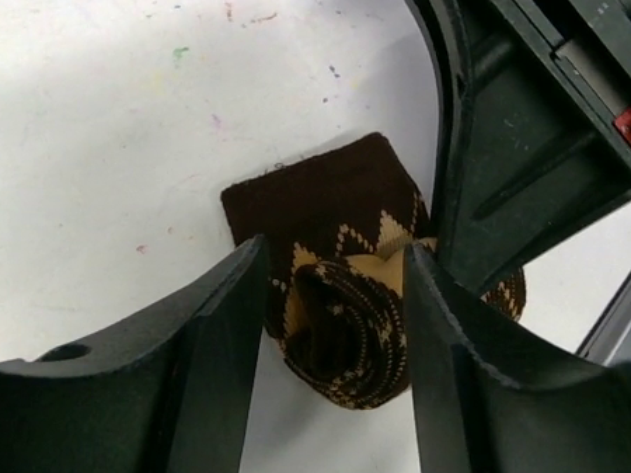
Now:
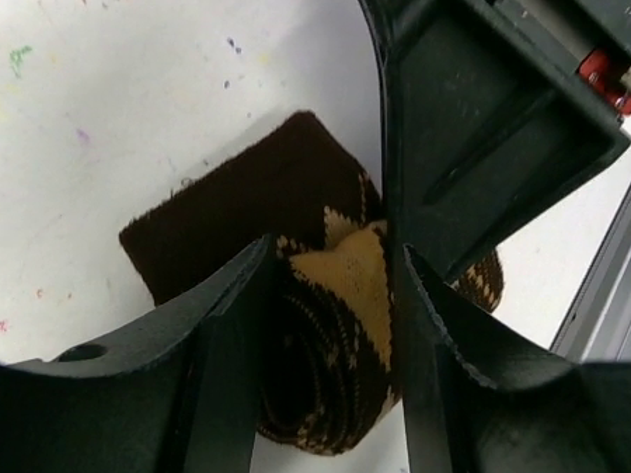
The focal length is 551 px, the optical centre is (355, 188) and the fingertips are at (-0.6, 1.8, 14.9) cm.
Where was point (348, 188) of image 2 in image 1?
[404, 200]
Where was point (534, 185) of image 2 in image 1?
[568, 213]
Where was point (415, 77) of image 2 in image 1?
[482, 112]
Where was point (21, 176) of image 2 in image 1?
[170, 140]
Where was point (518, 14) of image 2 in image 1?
[571, 72]
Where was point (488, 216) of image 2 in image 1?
[525, 236]
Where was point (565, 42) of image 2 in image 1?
[605, 99]
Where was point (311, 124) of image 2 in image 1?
[383, 144]
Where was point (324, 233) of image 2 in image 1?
[379, 231]
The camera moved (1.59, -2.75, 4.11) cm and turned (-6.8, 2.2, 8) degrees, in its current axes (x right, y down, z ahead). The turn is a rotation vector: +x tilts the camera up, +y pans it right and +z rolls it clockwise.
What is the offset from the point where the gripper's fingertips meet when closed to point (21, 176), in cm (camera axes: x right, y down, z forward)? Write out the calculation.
Same point in image 1: (170, 140)
Lens distortion: small
Corrected for the turn = (170, 140) rotated by (6.8, -2.2, -8) degrees = (134, 101)
Disparity in x = 134 − 21 = 113 px
Pixels from centre = 134 − 355 = -221 px
Depth = (focal length × move right − pixels from centre × move ahead) ÷ disparity = (551 × 1.59 − (-221) × 4.11) ÷ 113 = (876.09 − (-908.31)) ÷ 113 = 1784.4 ÷ 113 = 15.8 cm
Right of the camera = (x − centre x) × depth ÷ focal length = (21 − 355) × 15.8 ÷ 551 = -9.6 cm
Down from the camera = (y − centre y) × depth ÷ focal length = (176 − 188) × 15.8 ÷ 551 = -0.3 cm
From the fingertips = (right, down, depth) − fingertips = (-9.6, -0.3, 15.8) − (-0.6, 1.8, 14.9) = (-9.0, -2.1, 0.9) cm
Between the fingers? no
